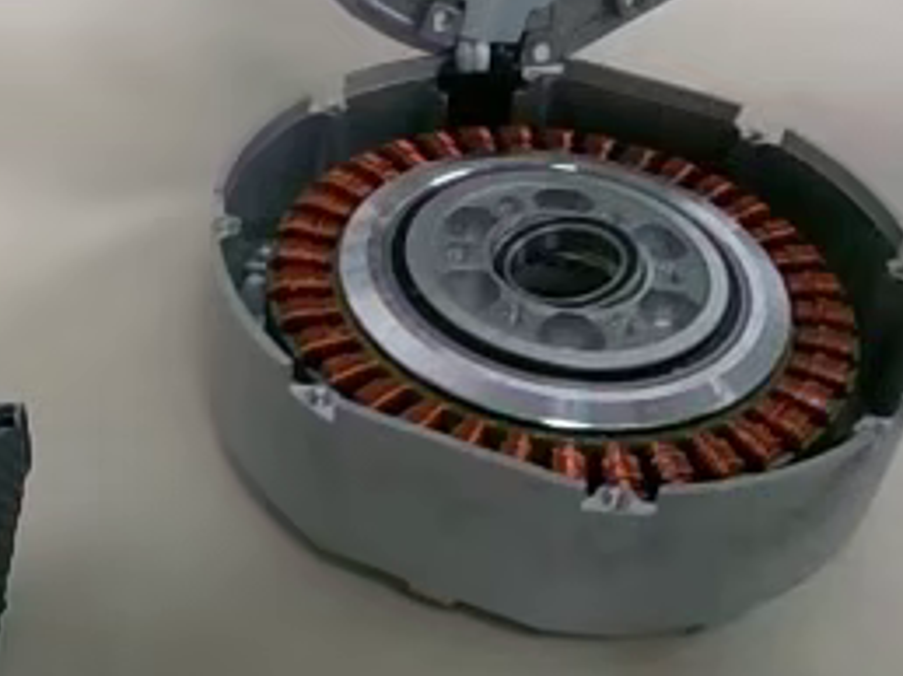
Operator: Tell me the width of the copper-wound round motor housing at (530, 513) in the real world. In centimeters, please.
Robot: The copper-wound round motor housing at (530, 513): about 8.6 centimeters.
